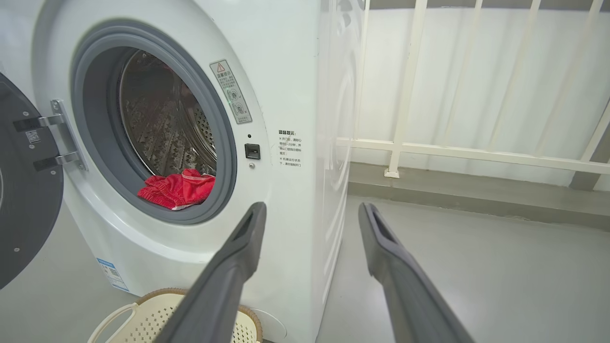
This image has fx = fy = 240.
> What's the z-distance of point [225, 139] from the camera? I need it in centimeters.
33.5
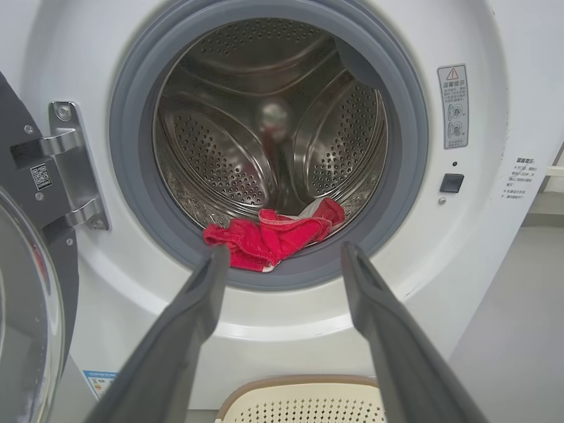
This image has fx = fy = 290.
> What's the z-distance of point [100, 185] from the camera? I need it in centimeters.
30.4
